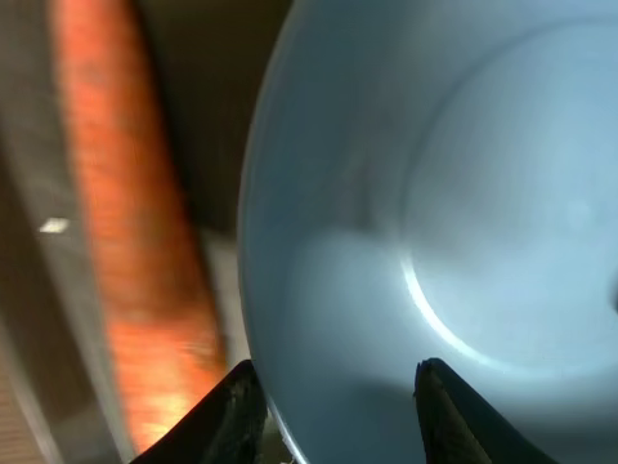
From the look of it, the point at (224, 298) is 13.2 centimeters from the camera.
From the look of it, the point at (307, 338) is 10.9 centimeters from the camera.
From the look of it, the point at (390, 294) is 12.3 centimeters from the camera.
From the look of it, the point at (478, 62) is 10.5 centimeters from the camera.
From the look of it, the point at (411, 267) is 12.3 centimeters from the camera.
From the look of it, the point at (614, 123) is 11.1 centimeters from the camera.
The direct distance between the point at (411, 267) and the point at (307, 338) works out to 3.8 centimeters.
The point at (285, 388) appears at a camera distance of 9.8 centimeters.
